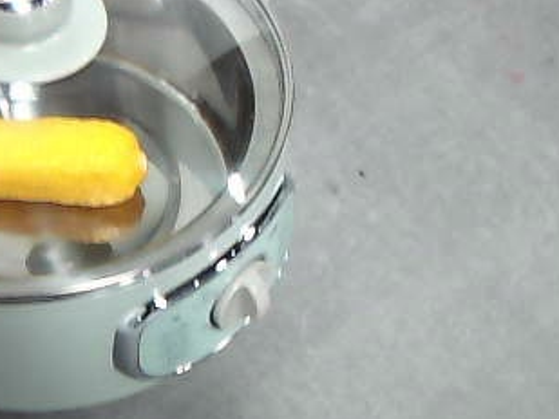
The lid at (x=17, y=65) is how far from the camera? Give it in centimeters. Roughly 34.9 centimeters
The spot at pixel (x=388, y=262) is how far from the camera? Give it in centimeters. Roughly 51.5 centimeters
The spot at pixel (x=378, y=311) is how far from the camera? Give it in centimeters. Roughly 49.4 centimeters
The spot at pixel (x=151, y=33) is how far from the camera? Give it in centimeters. Roughly 46.1 centimeters
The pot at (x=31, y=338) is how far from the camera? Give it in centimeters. Roughly 34.6 centimeters
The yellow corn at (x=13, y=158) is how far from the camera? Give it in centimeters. Roughly 41.0 centimeters
